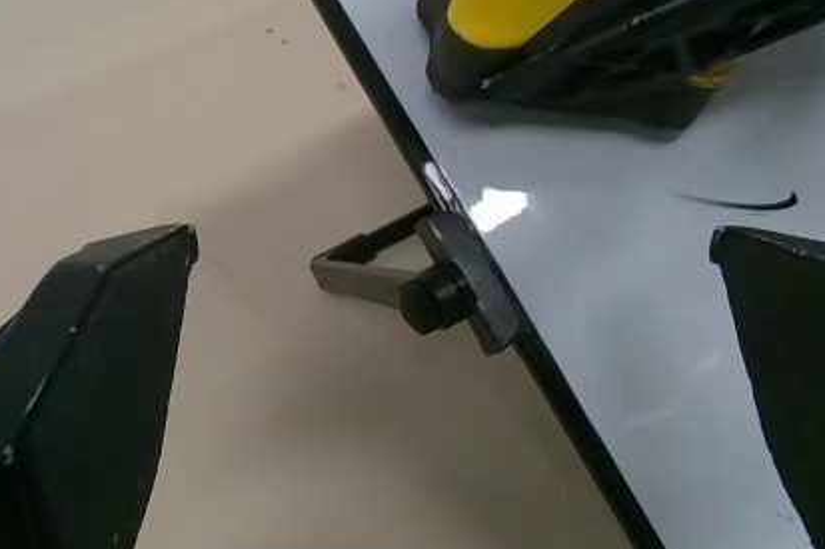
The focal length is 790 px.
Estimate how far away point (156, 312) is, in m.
0.089
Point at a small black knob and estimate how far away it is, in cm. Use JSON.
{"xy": [436, 300], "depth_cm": 17.0}
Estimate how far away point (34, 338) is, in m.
0.068
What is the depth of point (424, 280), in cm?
17.1
